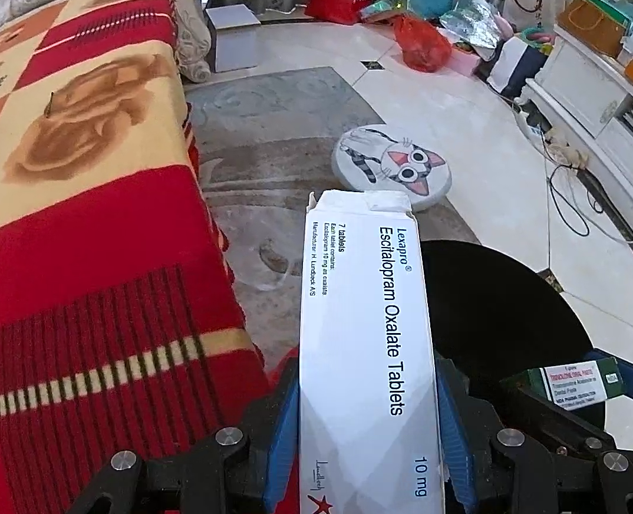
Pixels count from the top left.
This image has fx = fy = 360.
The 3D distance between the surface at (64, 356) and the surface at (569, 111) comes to 65.9in.
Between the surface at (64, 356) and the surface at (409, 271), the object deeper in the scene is the surface at (64, 356).
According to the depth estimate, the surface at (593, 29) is 33.6in from the camera.
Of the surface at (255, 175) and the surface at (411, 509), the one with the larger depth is the surface at (255, 175).
